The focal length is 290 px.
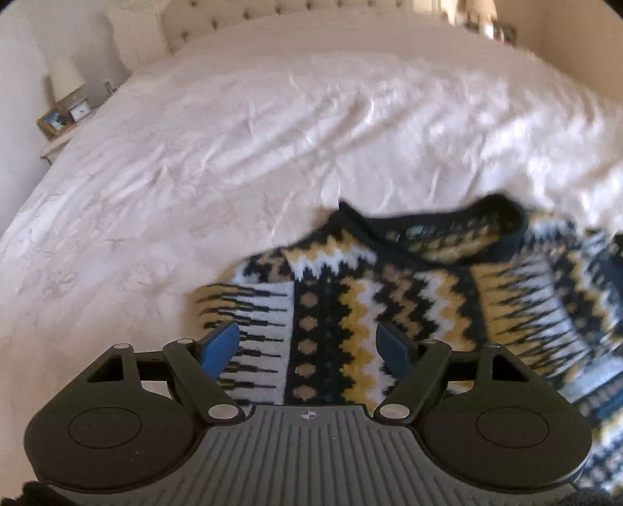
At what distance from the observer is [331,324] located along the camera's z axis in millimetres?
198

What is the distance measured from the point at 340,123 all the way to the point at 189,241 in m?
0.27

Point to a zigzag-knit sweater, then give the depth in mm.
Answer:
(389, 295), 205 mm

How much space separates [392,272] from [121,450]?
0.21m

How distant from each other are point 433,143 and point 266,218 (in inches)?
9.33

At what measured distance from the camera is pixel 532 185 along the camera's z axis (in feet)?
0.87

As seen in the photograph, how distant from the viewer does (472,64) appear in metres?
0.57

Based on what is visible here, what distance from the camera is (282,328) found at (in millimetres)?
199

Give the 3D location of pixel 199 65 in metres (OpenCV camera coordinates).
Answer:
(-0.372, -0.666, 0.771)

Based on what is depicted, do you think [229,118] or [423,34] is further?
[423,34]

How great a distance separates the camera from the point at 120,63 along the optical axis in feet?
3.40

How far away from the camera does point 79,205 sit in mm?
355

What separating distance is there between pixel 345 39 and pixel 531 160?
759 mm

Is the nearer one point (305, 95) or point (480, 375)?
point (480, 375)

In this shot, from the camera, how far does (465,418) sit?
0.174 feet

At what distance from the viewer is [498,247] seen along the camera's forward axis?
0.21 meters

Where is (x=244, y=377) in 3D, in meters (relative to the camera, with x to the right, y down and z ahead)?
(-0.042, 0.077, 0.176)

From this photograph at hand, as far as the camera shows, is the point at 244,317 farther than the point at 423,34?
No

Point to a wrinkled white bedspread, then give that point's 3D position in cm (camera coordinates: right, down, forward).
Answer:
(233, 136), at (-11.4, -18.6, 39.8)
